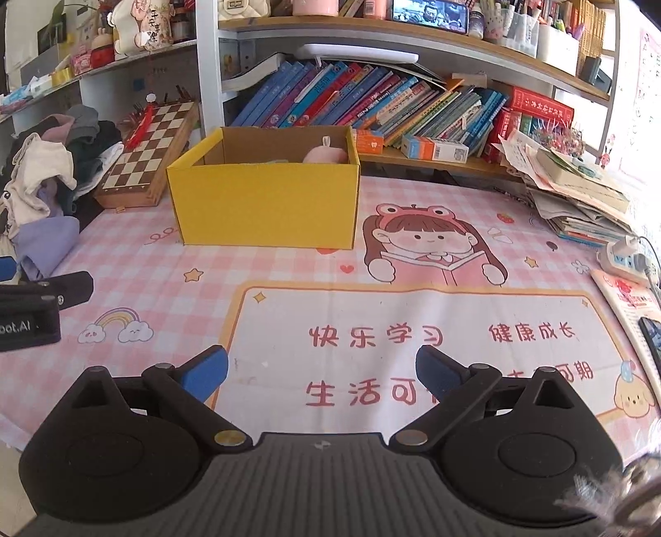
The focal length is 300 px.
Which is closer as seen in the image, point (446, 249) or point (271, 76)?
point (446, 249)

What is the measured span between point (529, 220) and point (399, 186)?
0.281 m

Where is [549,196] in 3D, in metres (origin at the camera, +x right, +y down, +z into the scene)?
(0.450, -0.153, 0.465)

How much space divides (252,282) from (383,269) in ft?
0.526

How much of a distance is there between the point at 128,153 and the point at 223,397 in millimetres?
554

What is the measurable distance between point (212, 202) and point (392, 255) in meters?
0.244

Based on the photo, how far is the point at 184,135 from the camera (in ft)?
1.857

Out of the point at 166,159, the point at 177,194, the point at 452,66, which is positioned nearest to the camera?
the point at 177,194

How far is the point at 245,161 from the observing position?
0.539m

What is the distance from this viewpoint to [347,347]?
288 millimetres

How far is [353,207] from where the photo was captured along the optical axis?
0.366 metres

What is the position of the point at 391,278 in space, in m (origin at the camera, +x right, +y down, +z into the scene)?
(0.087, 0.004, 0.367)

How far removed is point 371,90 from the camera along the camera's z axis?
0.575 m

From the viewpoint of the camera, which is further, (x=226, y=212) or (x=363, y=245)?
(x=363, y=245)

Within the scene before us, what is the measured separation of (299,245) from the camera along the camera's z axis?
0.406 m

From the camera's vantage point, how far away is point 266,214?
0.376m

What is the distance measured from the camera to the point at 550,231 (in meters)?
0.480

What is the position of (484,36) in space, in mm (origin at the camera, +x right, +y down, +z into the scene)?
(340, -491, 422)

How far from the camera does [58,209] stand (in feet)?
1.380

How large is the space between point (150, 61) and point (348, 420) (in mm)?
1065

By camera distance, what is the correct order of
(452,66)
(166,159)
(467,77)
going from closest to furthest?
(166,159), (467,77), (452,66)

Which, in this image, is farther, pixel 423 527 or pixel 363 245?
pixel 363 245

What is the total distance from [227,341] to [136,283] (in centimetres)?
16.7
